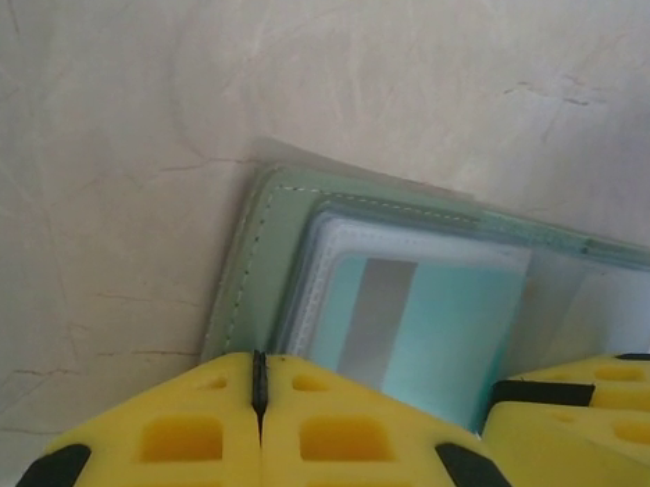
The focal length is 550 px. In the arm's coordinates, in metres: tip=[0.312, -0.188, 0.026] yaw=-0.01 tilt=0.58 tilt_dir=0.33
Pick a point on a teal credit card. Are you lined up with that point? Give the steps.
Teal credit card: at (446, 319)
Where the gripper would land: (238, 363)
Gap right in the image ≈ 0.044 m
Gap up in the image ≈ -0.001 m
Image right, in the arm's axes = (cos(yaw), sin(yaw)) = (cos(-0.01), sin(-0.01)) = (1.000, -0.010)
Image up, in the arm's axes = (-sin(yaw), cos(yaw)) = (0.010, 1.000)
Move = gap right * image right + gap up * image up = 0.044 * (1.000, -0.010) + (-0.001) * (0.010, 1.000) = (0.044, -0.001) m
Target = tip + move = (0.312, -0.188) + (0.044, -0.001) = (0.356, -0.189) m
Length of the move = sqrt(0.044^2 + (-0.001)^2) = 0.044 m
Lined up (within 0.02 m)? 0.044 >= 0.02, so no
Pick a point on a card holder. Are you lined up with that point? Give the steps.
Card holder: at (263, 264)
Where the gripper would land: (238, 363)
Gap right in the image ≈ 0.003 m
Gap up in the image ≈ 0.020 m
Image right, in the arm's axes = (cos(yaw), sin(yaw)) = (cos(-0.01), sin(-0.01)) = (1.000, -0.010)
Image up, in the arm's axes = (-sin(yaw), cos(yaw)) = (0.010, 1.000)
Move = gap right * image right + gap up * image up = 0.003 * (1.000, -0.010) + 0.020 * (0.010, 1.000) = (0.003, 0.020) m
Target = tip + move = (0.312, -0.188) + (0.003, 0.020) = (0.315, -0.168) m
Length of the move = sqrt(0.003^2 + 0.020^2) = 0.02022 m
Lined up (within 0.02 m)? 0.02022 >= 0.02, so no
